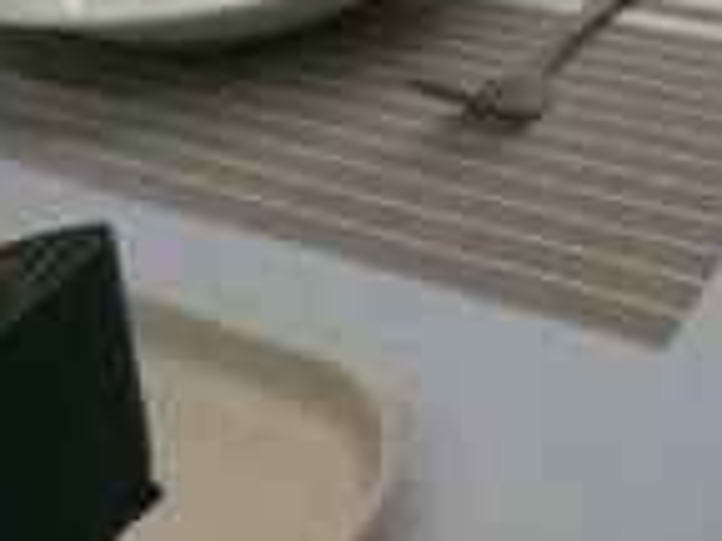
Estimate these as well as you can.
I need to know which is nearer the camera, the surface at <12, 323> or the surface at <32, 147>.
the surface at <12, 323>
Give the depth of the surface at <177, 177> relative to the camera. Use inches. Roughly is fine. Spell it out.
twelve inches
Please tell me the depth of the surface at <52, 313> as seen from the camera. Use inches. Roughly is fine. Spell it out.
three inches
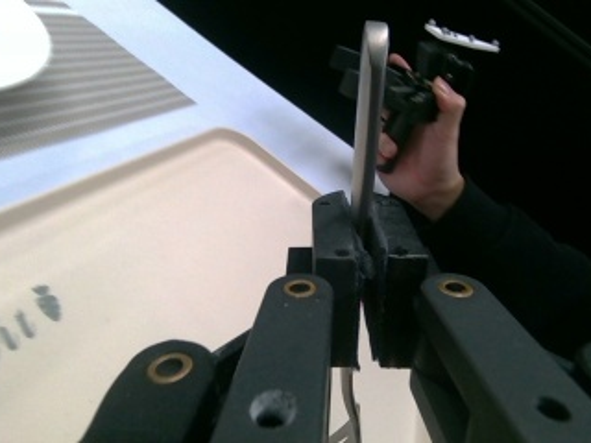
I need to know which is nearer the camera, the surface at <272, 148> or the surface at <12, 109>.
the surface at <12, 109>
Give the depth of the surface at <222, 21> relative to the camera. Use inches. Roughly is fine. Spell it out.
forty-five inches
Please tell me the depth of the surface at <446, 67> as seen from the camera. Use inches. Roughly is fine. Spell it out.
fifteen inches
